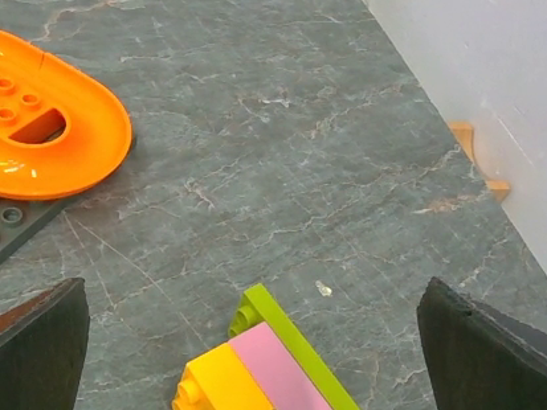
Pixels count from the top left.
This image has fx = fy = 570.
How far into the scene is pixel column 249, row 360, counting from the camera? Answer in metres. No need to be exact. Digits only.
0.22

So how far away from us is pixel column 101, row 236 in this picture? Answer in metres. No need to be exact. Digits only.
0.27

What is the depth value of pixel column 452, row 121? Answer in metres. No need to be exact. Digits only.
0.49

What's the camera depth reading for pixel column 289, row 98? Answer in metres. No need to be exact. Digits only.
0.39

